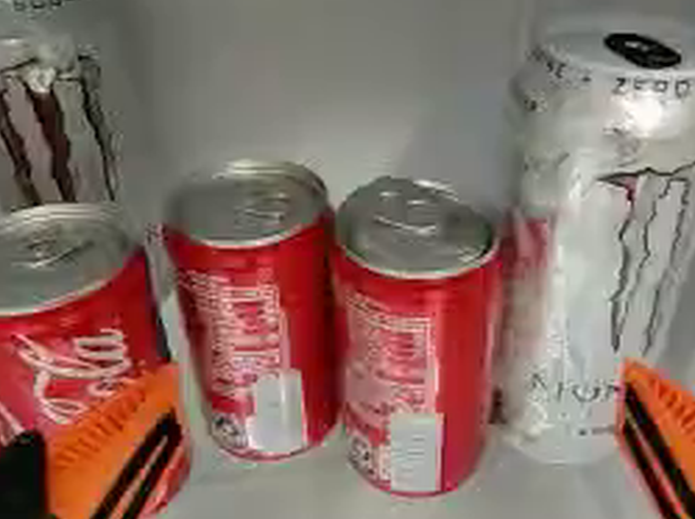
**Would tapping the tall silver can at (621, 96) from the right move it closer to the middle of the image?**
Yes

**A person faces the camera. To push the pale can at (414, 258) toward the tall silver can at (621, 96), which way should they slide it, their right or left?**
Left

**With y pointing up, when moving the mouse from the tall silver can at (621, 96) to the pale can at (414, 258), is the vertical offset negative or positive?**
Negative

